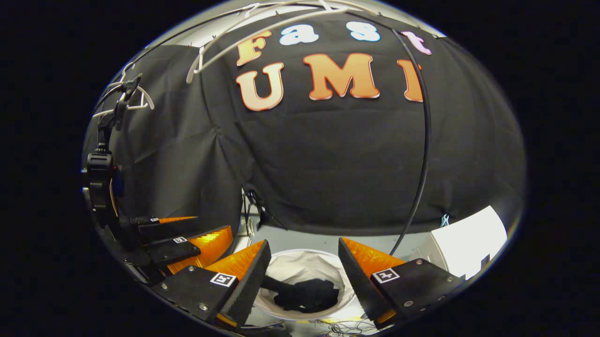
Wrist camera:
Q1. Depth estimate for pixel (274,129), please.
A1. 77.7 centimeters

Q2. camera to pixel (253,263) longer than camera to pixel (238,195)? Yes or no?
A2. No

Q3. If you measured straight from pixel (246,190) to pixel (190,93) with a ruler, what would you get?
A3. 89.3 centimeters

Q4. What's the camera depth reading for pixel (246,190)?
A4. 101.4 centimeters

